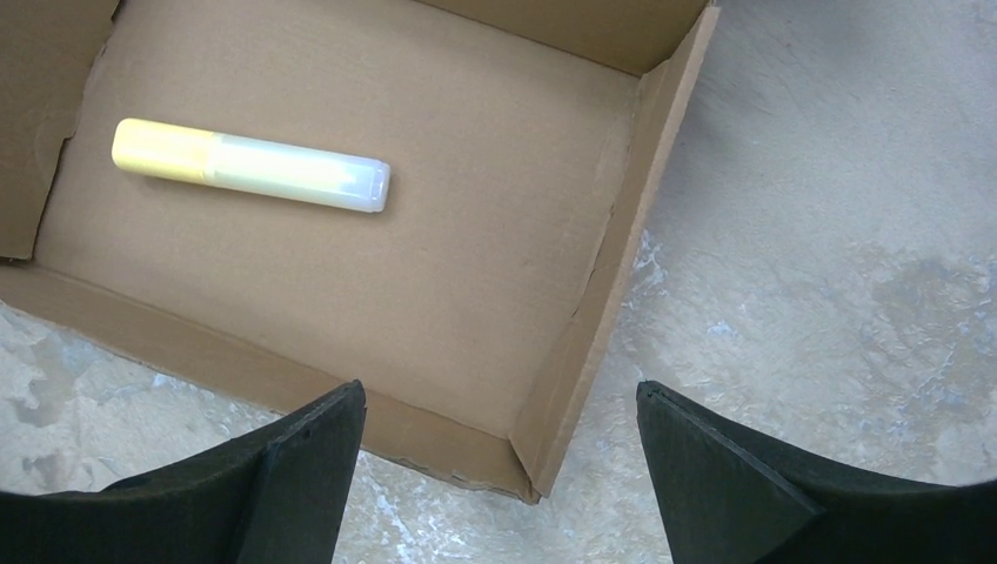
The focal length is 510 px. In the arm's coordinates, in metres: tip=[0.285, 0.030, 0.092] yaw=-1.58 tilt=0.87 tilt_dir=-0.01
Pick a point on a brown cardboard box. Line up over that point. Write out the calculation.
Brown cardboard box: pixel (445, 299)
Spot straight below the gripper: (502, 357)
Gap right in the picture ≈ -0.026 m
Gap up in the picture ≈ 0.026 m
Picture right, in the arm's axes = (cos(yaw), sin(yaw)) = (cos(-1.58), sin(-1.58)) = (-0.009, -1.000)
Picture up, in the arm's axes = (-sin(yaw), cos(yaw)) = (1.000, -0.009)
Move = gap right × picture right + gap up × picture up = -0.026 × (-0.009, -1.000) + 0.026 × (1.000, -0.009) = (0.026, 0.026) m
New position = tip + move = (0.285, 0.030) + (0.026, 0.026) = (0.311, 0.056) m
Distance to move = √(0.026² + 0.026²) = 0.037 m
Lined up already (within 0.02 m)? 0.037 ≥ 0.02, so no
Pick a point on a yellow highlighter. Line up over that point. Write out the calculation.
Yellow highlighter: pixel (156, 149)
Spot straight below the gripper: (502, 357)
Gap right in the picture ≈ -0.148 m
Gap up in the picture ≈ 0.089 m
Picture right, in the arm's axes = (cos(yaw), sin(yaw)) = (cos(-1.58), sin(-1.58)) = (-0.009, -1.000)
Picture up, in the arm's axes = (-sin(yaw), cos(yaw)) = (1.000, -0.009)
Move = gap right × picture right + gap up × picture up = -0.148 × (-0.009, -1.000) + 0.089 × (1.000, -0.009) = (0.090, 0.147) m
New position = tip + move = (0.285, 0.030) + (0.090, 0.147) = (0.375, 0.177) m
Distance to move = √(0.090² + 0.147²) = 0.172 m
Lined up already (within 0.02 m)? 0.172 ≥ 0.02, so no
